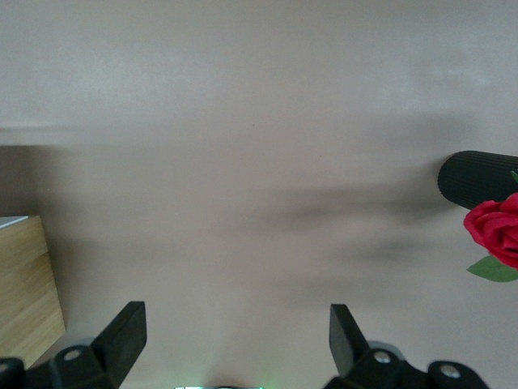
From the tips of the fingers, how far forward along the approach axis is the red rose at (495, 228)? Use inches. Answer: Around 2.6 in
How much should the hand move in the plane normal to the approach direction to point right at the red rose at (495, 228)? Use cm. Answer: Right by 18.3 cm; up by 2.9 cm
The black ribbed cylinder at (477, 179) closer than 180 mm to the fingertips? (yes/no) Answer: No
